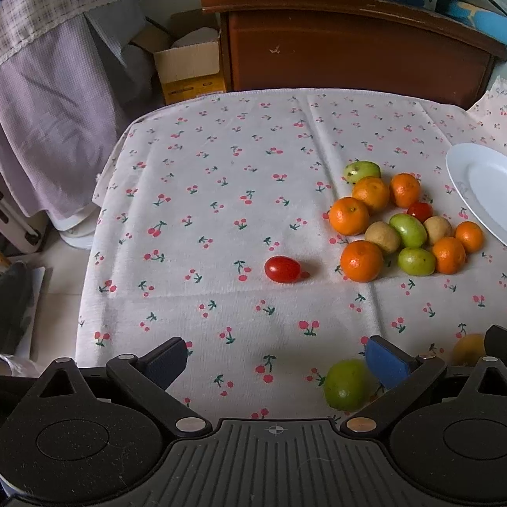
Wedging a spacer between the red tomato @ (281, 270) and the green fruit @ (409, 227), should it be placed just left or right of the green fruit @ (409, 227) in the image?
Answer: left
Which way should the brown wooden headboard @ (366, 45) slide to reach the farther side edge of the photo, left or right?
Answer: left
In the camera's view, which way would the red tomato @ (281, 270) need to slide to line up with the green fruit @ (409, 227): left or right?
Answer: right
